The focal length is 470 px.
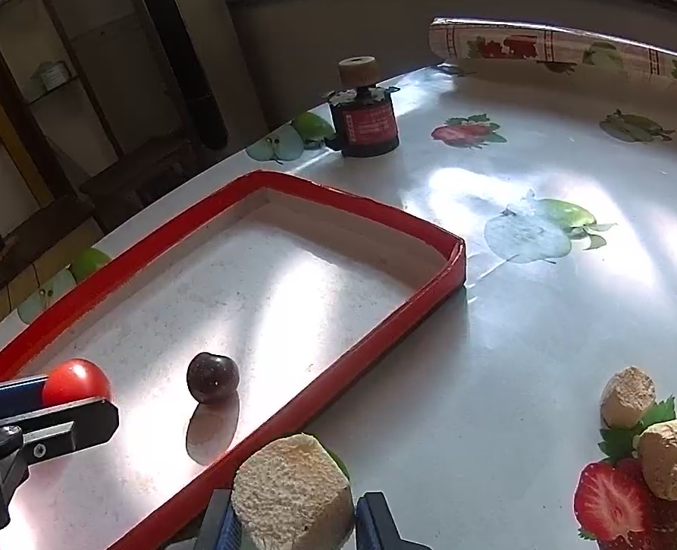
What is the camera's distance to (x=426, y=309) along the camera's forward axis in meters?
0.24

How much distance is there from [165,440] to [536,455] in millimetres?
183

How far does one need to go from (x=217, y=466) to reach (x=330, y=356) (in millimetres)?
91

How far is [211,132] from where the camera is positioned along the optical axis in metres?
1.96

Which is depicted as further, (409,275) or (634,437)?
(409,275)

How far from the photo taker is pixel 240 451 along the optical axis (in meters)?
0.18

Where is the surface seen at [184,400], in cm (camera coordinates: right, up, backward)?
(-8.4, -6.7, -23.9)

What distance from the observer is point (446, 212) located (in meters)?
0.34

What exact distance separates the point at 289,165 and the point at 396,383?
27.9cm

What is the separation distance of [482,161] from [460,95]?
194 mm

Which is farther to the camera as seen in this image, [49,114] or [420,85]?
[49,114]

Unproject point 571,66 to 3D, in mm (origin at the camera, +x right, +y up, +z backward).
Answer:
(285, 272, -486)

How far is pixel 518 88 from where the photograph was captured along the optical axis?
0.53m

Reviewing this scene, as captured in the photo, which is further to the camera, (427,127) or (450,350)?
(427,127)

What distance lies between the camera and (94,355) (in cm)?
28.6

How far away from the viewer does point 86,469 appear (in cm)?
21.2

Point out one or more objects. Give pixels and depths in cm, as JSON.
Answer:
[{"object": "plum", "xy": [211, 378], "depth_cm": 22.1}, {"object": "beige cork-like chunk", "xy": [293, 513], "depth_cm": 9.7}]

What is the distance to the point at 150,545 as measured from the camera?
159mm
